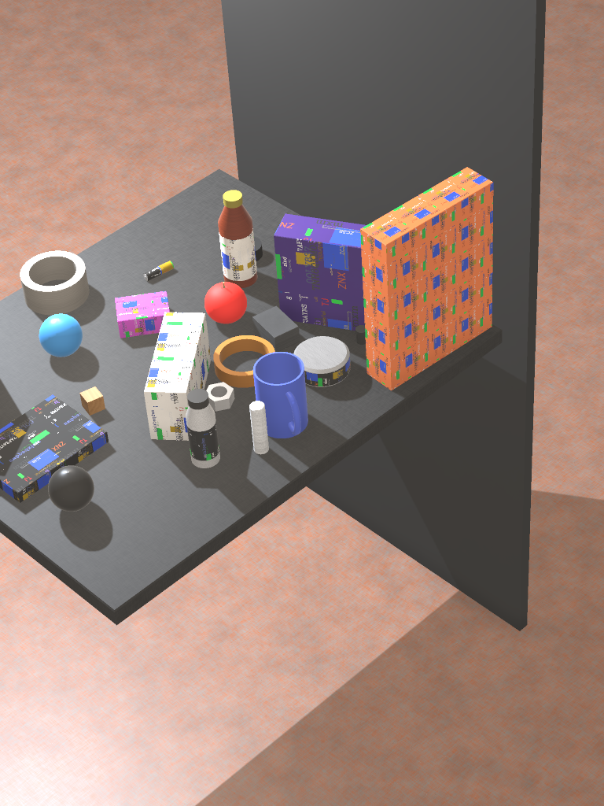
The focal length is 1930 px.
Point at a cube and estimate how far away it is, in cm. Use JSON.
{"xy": [92, 401], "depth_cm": 287.5}
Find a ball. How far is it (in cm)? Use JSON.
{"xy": [60, 335], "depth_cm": 294.6}
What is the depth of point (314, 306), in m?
2.989
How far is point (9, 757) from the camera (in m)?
3.354
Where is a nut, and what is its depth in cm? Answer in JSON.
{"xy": [219, 392], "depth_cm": 289.9}
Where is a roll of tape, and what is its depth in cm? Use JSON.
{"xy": [57, 293], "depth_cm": 304.3}
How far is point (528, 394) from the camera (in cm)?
311.5
